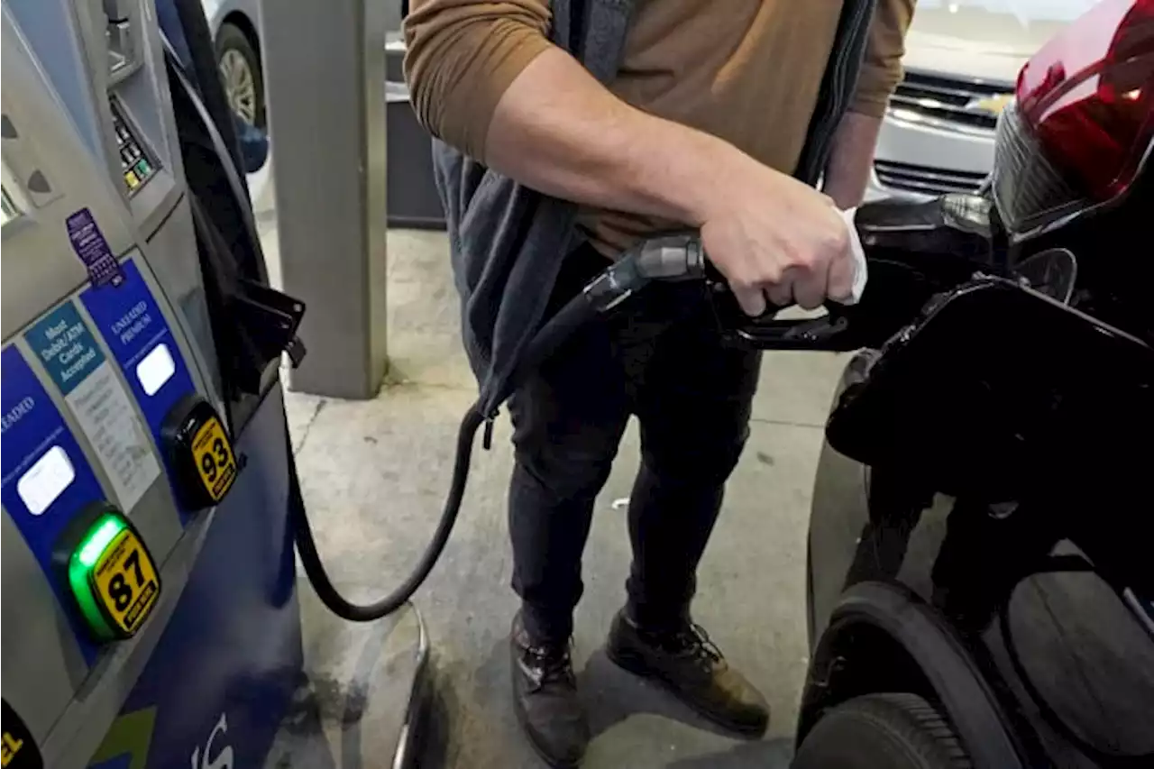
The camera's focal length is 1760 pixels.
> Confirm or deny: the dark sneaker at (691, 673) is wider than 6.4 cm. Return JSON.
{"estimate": true}
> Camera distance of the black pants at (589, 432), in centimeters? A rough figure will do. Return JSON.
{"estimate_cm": 254}
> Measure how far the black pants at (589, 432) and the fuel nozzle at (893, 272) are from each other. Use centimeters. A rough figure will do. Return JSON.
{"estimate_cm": 73}
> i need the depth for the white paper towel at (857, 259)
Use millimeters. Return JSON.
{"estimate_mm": 1829}
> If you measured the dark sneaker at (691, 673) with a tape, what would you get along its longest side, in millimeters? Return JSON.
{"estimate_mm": 316}
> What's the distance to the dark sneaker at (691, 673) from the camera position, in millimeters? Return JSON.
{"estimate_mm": 3027}
